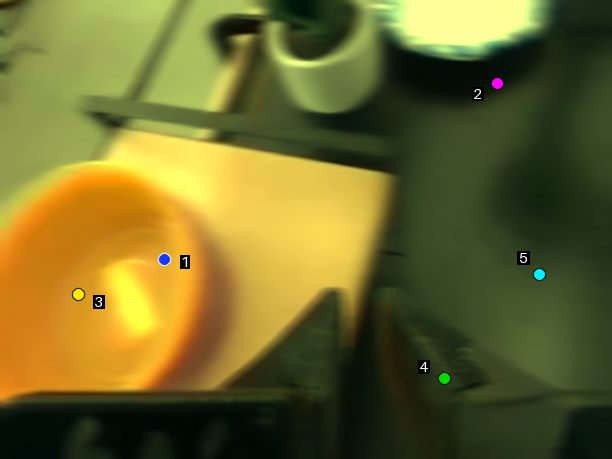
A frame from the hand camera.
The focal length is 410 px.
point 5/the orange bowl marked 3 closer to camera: the orange bowl marked 3
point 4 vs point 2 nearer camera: point 4
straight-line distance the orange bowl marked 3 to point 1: 5 cm
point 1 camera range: 23 cm
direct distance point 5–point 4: 31 cm
